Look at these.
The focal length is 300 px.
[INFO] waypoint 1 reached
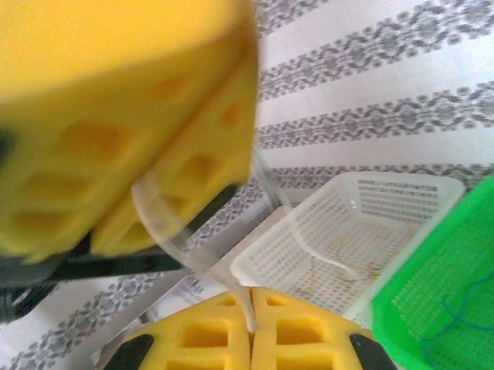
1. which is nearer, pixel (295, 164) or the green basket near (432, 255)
green basket near (432, 255)
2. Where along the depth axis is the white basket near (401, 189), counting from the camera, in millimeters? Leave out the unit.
567
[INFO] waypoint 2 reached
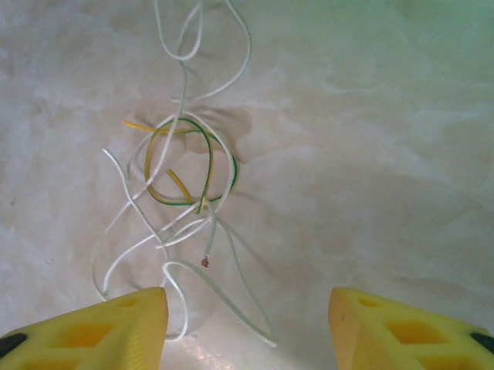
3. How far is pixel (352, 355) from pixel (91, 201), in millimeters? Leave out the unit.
158
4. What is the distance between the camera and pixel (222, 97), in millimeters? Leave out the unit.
157
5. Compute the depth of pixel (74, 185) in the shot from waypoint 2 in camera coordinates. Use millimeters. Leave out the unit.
184
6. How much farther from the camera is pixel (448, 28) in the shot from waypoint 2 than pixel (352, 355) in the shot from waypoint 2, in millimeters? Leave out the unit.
47
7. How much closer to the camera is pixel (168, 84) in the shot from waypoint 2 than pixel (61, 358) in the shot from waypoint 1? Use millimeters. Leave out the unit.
475
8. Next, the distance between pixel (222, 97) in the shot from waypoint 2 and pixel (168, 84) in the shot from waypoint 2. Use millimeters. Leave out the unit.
38
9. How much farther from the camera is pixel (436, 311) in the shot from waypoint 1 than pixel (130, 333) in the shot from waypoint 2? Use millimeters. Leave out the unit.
329
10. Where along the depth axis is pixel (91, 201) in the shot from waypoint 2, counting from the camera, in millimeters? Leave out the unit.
176
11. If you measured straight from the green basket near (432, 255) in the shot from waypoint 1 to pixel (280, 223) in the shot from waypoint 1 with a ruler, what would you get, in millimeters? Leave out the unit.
273
